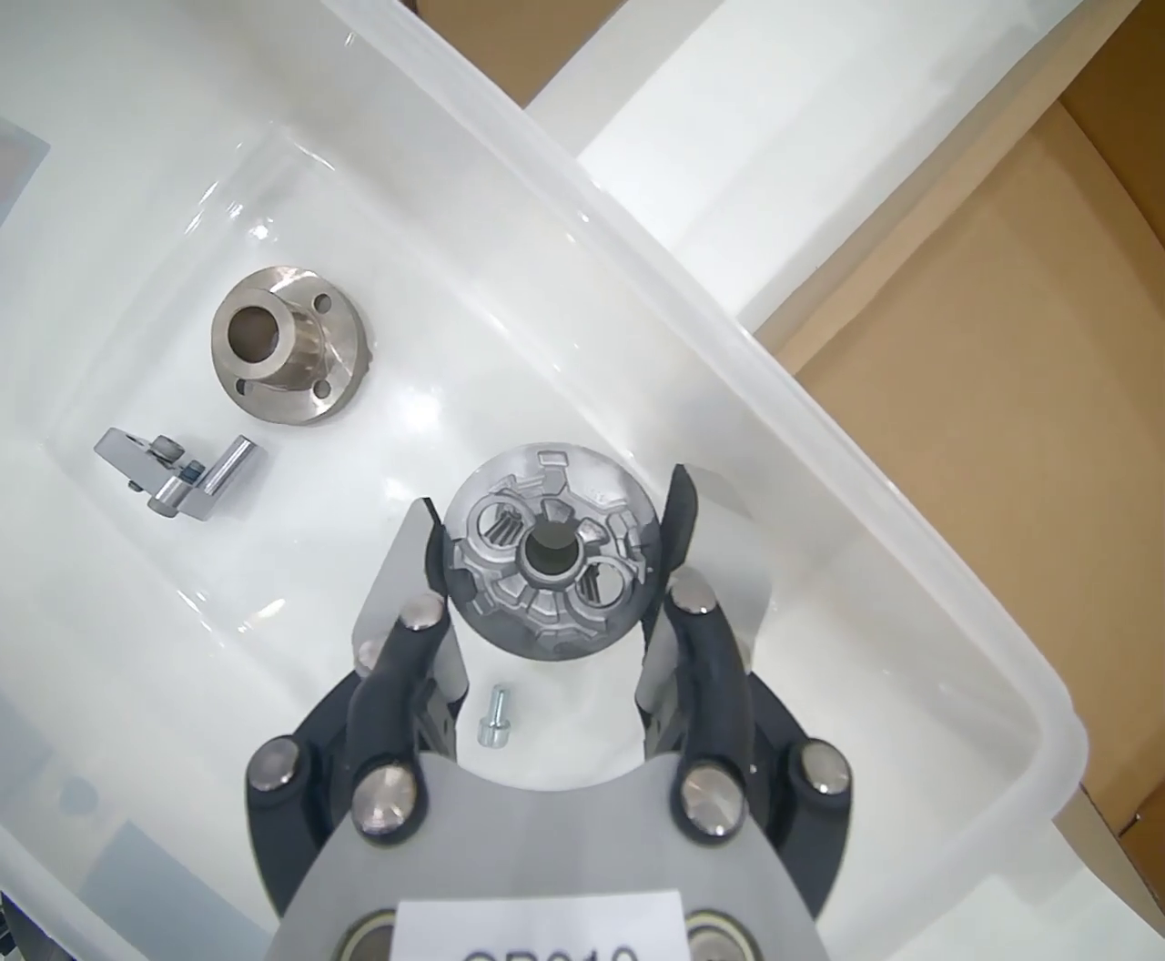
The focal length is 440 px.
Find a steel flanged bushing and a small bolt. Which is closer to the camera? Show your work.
Steel flanged bushing: at (289, 340), depth ~ 14.1 cm
Small bolt: at (496, 719), depth ~ 17.4 cm
Depths: 14.1 < 17.4
Closer to the camera: steel flanged bushing
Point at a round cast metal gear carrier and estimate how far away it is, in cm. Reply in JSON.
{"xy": [551, 560], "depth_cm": 10.1}
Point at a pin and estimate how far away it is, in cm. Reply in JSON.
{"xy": [177, 474], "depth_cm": 15.1}
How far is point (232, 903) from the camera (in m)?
0.18
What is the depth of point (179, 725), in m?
0.18
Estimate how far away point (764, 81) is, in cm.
15.2
